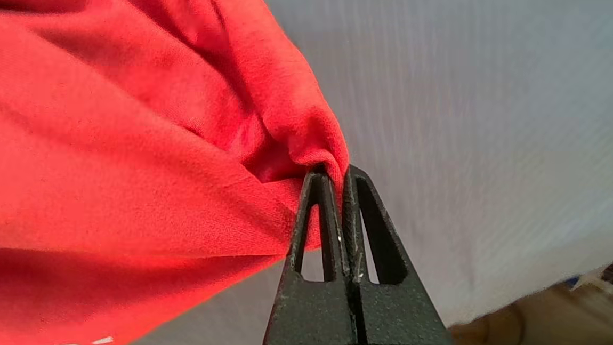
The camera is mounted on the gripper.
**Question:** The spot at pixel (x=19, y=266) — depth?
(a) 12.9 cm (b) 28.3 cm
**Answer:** a

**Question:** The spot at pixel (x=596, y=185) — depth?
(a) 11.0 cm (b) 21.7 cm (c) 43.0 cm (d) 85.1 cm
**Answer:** b

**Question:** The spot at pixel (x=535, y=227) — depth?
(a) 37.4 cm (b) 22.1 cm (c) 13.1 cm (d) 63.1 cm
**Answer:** b

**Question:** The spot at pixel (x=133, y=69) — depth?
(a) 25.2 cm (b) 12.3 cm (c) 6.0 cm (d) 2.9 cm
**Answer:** b

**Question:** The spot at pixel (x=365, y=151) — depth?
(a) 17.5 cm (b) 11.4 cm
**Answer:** a

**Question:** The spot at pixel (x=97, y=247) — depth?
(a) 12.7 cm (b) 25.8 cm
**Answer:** a

